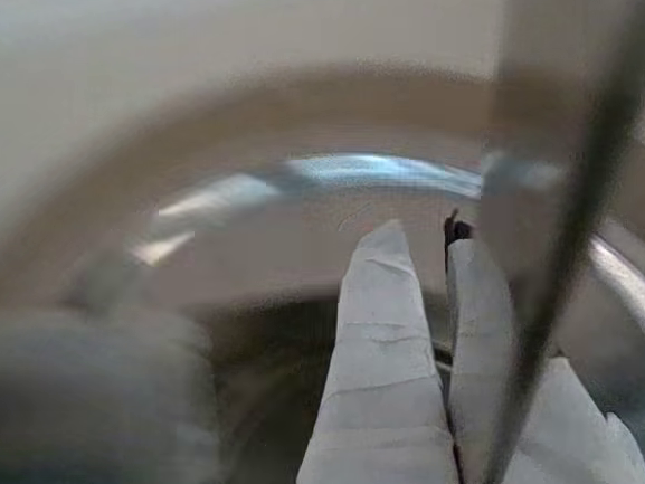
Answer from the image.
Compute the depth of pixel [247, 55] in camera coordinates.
about 267 mm
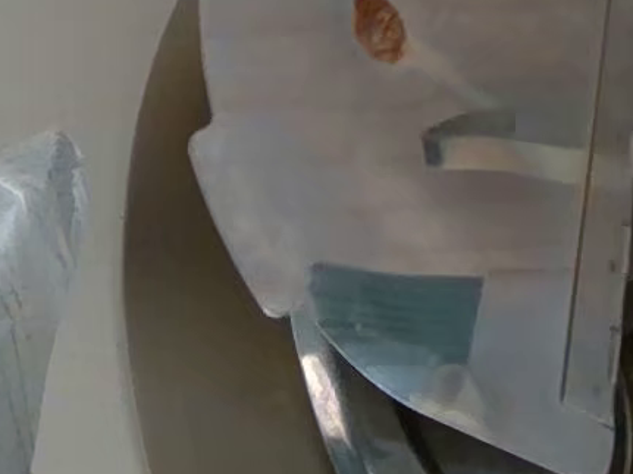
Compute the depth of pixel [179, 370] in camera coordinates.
about 185 mm
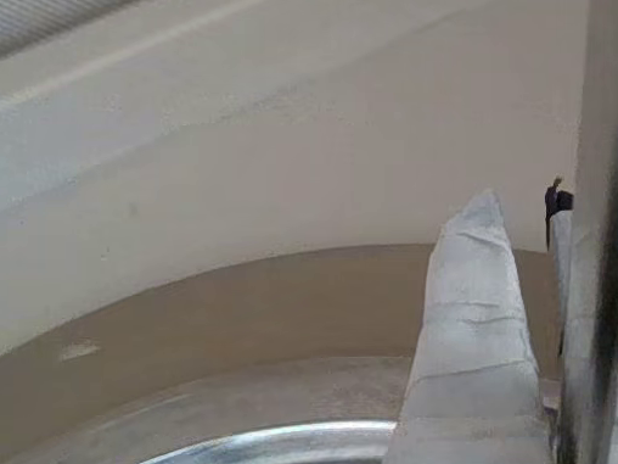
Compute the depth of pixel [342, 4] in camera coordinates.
about 193 mm
